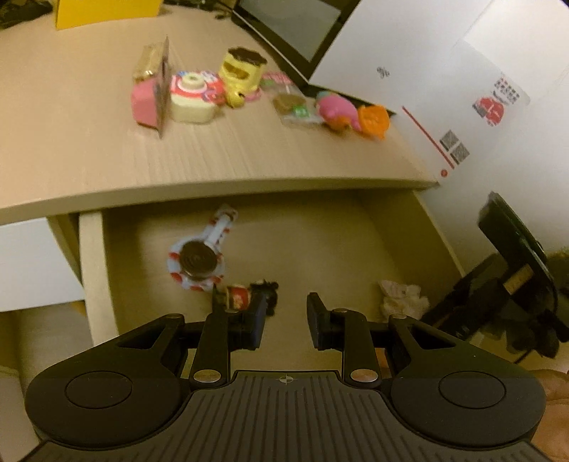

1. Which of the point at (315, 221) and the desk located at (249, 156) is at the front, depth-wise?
The desk located at (249, 156).
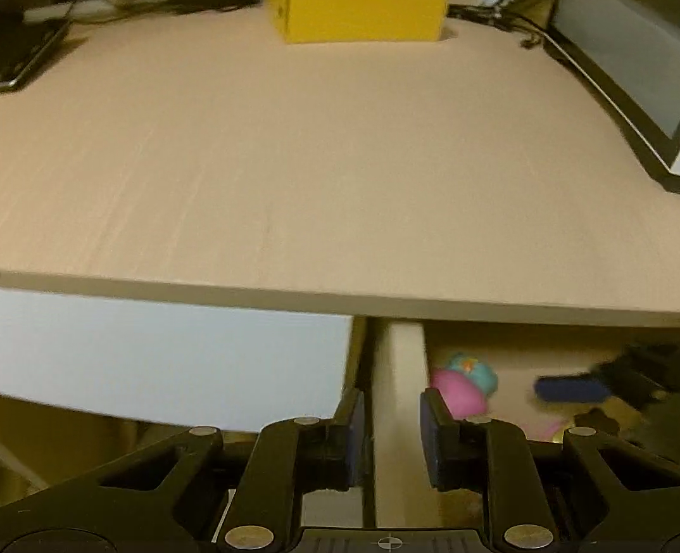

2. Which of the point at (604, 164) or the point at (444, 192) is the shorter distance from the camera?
The point at (444, 192).
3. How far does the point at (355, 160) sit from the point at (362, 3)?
10.5 inches.
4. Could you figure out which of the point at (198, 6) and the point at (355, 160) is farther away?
The point at (198, 6).
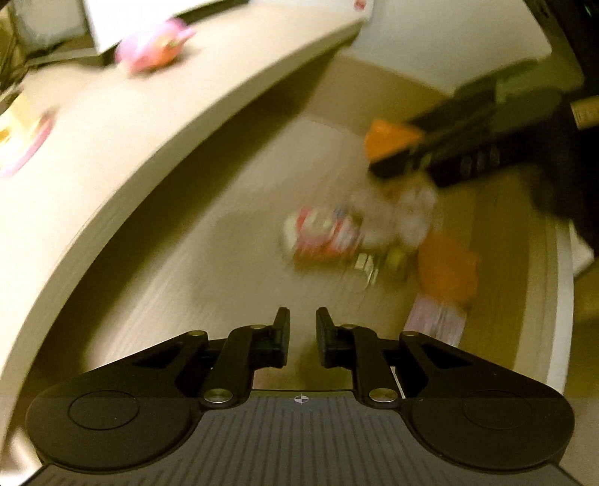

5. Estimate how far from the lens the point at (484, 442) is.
1.4 inches.
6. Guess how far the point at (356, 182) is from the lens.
11.9 inches.
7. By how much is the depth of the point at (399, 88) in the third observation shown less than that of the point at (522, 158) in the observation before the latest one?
4.1 inches.
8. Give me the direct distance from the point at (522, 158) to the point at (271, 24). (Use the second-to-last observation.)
15.4 inches.
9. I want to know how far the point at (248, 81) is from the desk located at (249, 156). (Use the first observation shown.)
3.9 inches.
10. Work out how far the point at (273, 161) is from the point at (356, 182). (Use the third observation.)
3.9 inches.
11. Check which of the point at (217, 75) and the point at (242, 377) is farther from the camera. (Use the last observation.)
The point at (217, 75).
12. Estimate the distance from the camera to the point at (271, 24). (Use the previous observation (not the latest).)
22.3 inches.
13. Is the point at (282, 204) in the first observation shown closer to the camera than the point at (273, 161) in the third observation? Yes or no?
No.
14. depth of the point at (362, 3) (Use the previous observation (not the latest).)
19.4 inches.
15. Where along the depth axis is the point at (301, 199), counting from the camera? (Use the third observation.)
11.4 inches.
